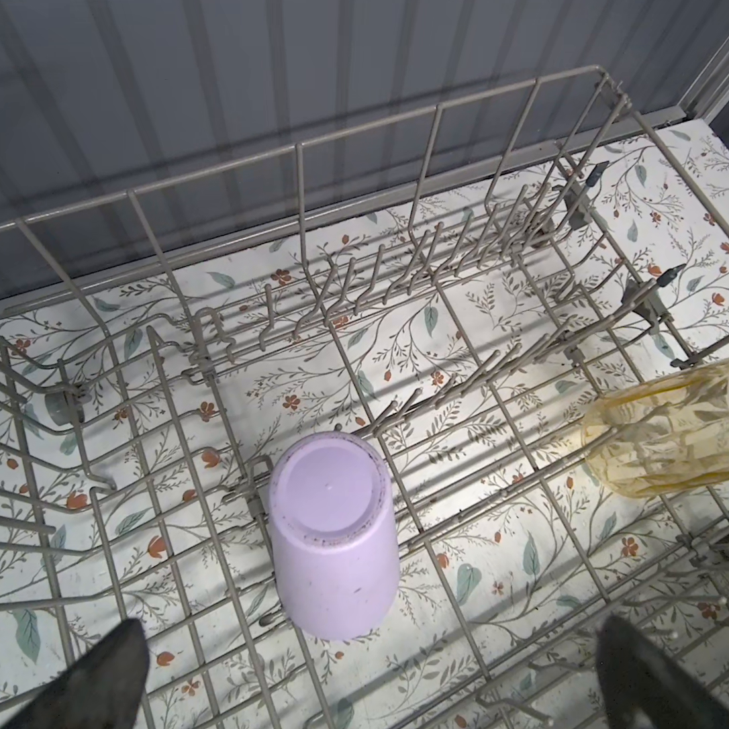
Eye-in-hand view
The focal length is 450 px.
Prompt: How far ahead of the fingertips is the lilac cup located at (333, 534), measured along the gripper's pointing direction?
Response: 3.6 inches

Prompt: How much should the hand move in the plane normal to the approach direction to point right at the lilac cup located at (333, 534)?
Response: Left by 0.7 inches, then down by 2.4 inches

